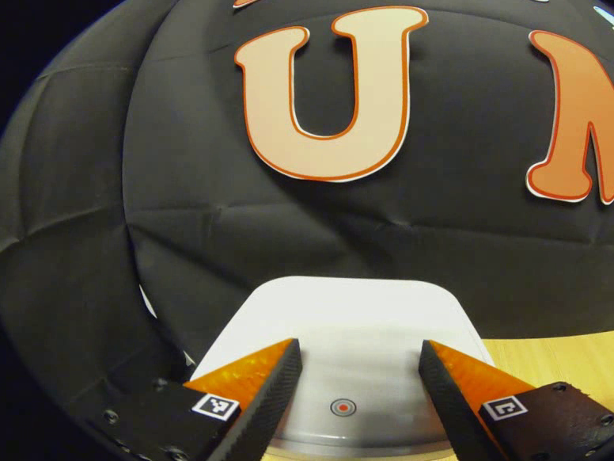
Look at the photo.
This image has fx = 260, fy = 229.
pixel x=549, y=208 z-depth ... 0.23 m
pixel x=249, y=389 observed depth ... 0.09 m
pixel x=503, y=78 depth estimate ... 0.19 m
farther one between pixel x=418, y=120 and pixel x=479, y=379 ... pixel x=418, y=120
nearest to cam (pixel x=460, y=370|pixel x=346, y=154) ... pixel x=460, y=370
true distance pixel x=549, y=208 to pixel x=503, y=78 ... 0.22 m
